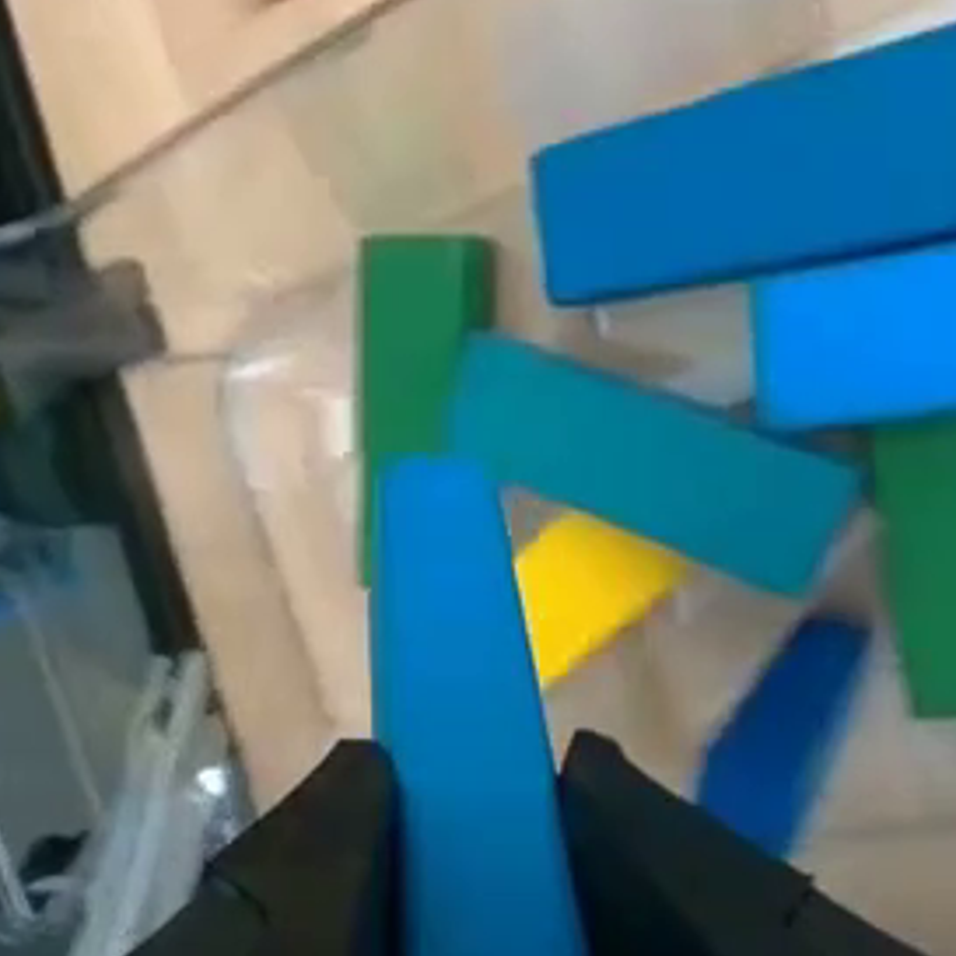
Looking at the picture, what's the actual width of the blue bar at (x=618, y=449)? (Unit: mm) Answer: 25
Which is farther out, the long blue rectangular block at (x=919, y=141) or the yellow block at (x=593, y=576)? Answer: yellow block
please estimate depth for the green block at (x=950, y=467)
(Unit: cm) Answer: 19
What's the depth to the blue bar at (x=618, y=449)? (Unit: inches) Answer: 8
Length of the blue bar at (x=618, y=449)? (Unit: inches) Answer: 3
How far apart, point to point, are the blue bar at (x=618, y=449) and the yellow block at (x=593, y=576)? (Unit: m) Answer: 0.03
